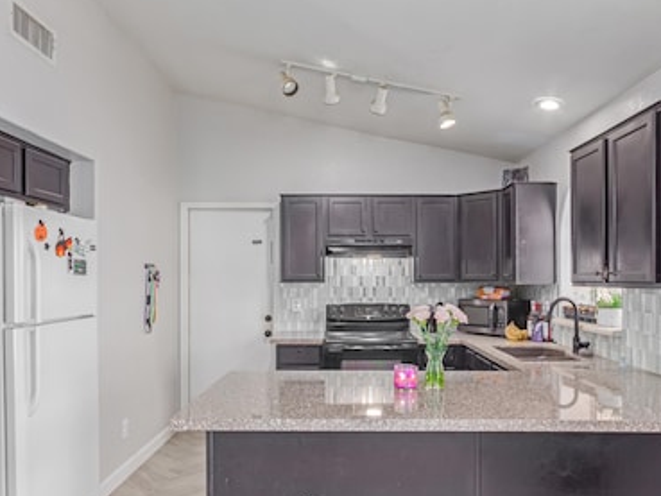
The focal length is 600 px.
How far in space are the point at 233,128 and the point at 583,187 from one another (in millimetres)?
3342

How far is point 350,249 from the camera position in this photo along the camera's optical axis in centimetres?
514

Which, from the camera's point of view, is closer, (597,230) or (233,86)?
(597,230)

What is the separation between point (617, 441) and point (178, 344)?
3.99 meters

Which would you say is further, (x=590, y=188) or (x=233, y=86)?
(x=233, y=86)

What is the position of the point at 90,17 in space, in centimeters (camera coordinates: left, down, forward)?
(140, -134, 363)

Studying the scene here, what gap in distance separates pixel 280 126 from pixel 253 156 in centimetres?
37

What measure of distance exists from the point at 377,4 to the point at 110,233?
2.19 m

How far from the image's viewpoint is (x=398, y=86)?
3951mm

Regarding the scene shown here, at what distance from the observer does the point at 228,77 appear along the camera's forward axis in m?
4.69

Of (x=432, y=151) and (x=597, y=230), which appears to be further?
(x=432, y=151)

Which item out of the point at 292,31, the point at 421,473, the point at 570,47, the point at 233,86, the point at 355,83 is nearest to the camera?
the point at 421,473

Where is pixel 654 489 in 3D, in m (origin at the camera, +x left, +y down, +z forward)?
(-1.25, 0.93, 2.25)

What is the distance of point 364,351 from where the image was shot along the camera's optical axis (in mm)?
4748

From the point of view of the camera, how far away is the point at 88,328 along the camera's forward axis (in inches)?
132

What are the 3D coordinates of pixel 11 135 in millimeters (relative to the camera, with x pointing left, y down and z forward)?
(1564, -549, 3030)

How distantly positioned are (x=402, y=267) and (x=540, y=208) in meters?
1.43

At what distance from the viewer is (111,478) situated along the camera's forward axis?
3811 millimetres

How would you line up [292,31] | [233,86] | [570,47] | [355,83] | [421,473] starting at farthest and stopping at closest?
[233,86]
[355,83]
[292,31]
[570,47]
[421,473]

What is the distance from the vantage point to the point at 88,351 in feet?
11.0

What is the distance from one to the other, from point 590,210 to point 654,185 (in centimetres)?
60

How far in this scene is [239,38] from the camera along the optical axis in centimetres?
377

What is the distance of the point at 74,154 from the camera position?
11.4 feet
